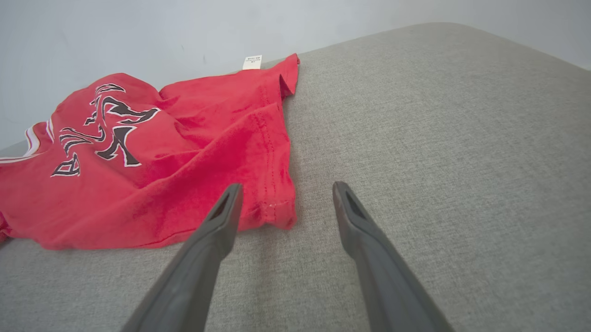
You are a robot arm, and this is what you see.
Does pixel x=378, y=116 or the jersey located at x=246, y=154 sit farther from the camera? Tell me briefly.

Pixel x=378, y=116, I'd say.

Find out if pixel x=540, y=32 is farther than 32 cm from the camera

Yes.

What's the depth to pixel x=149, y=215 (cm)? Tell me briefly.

About 15.3 cm.

